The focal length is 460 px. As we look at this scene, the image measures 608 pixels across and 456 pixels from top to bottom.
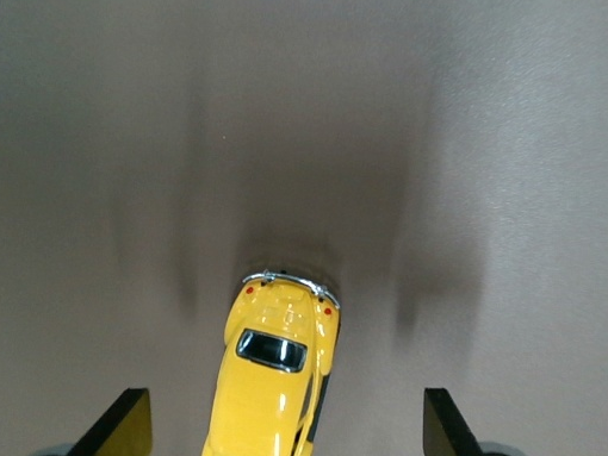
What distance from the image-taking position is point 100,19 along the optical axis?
0.611ft

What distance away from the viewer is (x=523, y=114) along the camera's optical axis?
16.4 cm

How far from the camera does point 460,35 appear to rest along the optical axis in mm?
162

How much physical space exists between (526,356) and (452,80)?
4.49 inches

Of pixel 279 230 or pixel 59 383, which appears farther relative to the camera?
pixel 59 383

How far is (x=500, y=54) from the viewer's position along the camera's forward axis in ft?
0.528

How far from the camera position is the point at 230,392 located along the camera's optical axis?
0.178 m

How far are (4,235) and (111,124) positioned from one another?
80mm

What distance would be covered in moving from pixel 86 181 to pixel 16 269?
0.061m

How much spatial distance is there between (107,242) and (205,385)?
8.0cm

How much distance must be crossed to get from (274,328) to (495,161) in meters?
0.104

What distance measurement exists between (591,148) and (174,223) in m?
0.167

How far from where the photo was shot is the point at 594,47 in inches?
6.08

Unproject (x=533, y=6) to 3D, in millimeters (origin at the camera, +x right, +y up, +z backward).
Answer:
(79, 77, -155)

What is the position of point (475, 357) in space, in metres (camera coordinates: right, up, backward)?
(0.071, -0.054, -0.189)

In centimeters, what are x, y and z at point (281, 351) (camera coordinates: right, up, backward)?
(-0.8, -4.7, -17.5)

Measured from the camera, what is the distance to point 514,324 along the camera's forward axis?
0.183m

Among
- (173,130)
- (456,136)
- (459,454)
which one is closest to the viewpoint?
(459,454)

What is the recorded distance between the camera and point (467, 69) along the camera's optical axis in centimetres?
16.4

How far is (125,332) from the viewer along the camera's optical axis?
0.220m

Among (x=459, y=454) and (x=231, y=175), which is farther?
(x=231, y=175)

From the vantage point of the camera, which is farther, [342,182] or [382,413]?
[382,413]

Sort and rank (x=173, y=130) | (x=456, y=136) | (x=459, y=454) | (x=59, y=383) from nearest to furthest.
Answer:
(x=459, y=454)
(x=456, y=136)
(x=173, y=130)
(x=59, y=383)
